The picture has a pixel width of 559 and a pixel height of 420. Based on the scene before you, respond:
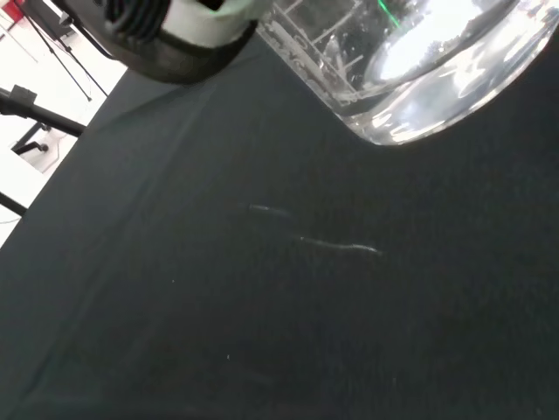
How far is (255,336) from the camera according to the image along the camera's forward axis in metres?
0.283

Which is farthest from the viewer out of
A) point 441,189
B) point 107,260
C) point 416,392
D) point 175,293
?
point 107,260

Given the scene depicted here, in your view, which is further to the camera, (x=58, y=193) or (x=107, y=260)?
(x=58, y=193)

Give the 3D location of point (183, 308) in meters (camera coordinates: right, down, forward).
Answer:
(-0.062, 0.061, 0.336)

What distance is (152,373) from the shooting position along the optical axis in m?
0.313

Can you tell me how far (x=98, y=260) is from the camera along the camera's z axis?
446 millimetres

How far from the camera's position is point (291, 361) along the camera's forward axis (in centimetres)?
25.9

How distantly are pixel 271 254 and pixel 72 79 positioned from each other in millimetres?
2910

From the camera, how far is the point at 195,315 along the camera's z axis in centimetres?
32.5

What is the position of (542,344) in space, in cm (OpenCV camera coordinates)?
(9.5, 4.9, 19.7)

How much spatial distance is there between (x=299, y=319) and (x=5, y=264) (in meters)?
0.413

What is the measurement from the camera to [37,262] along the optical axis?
20.33 inches

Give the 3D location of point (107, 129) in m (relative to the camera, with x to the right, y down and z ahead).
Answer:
(-0.211, -0.098, 0.649)

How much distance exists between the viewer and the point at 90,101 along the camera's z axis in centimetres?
256.7

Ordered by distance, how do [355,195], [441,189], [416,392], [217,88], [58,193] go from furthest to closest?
[58,193] → [217,88] → [355,195] → [441,189] → [416,392]

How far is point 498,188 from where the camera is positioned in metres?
0.253

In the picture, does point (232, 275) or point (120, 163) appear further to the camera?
point (120, 163)

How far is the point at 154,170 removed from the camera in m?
0.497

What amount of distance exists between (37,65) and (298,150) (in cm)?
351.0

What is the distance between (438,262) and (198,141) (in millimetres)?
290

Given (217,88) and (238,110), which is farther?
(217,88)

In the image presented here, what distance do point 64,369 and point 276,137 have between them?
0.729ft

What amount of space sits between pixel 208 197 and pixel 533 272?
24.9 centimetres
